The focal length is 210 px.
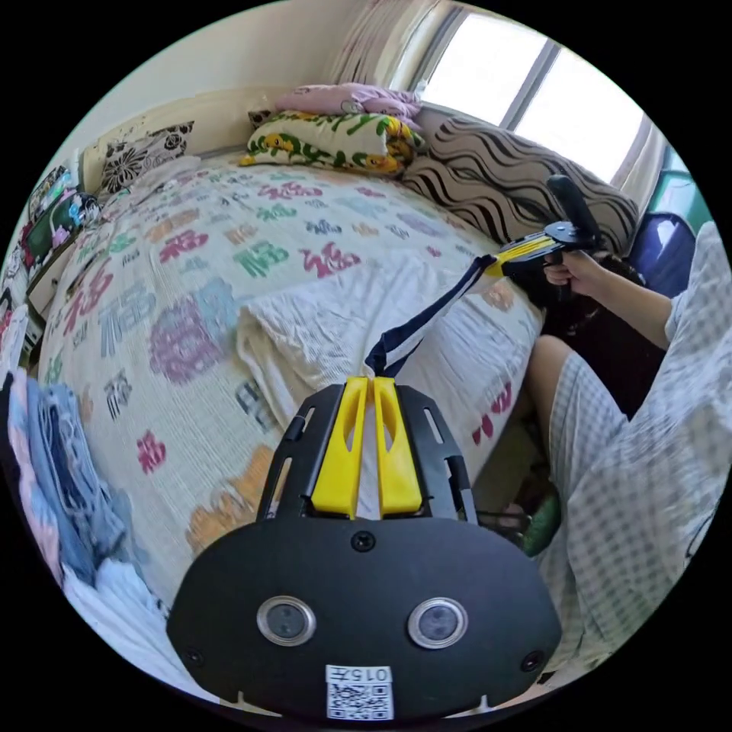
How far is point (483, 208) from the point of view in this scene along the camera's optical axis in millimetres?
630

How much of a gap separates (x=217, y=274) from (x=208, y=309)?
7.8 cm

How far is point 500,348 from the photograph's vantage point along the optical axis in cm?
34.4

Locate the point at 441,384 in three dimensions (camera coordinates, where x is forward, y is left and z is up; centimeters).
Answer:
(27.6, -9.7, -1.5)

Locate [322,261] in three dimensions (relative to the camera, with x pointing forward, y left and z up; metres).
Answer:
(0.329, 0.078, 0.190)

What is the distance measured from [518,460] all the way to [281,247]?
1129 mm

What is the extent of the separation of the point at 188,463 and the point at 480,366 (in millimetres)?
403

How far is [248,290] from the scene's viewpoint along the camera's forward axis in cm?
26.8

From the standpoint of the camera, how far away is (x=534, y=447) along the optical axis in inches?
32.90

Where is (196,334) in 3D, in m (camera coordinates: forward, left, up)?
(0.219, 0.221, 0.050)

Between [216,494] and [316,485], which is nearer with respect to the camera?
[316,485]

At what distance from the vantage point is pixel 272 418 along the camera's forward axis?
0.206m

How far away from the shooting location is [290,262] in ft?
1.021

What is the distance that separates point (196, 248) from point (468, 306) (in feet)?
1.771

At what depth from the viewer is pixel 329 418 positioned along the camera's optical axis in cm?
9.0

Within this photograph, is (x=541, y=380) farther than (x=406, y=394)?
Yes

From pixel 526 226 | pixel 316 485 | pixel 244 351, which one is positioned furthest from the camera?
pixel 526 226

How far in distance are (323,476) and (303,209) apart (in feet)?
1.854

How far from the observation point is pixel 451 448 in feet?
0.251

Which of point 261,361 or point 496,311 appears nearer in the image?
point 261,361

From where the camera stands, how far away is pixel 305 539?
45mm

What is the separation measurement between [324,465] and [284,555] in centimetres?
3.5

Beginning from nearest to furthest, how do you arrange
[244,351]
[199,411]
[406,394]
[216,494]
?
[406,394] → [216,494] → [199,411] → [244,351]
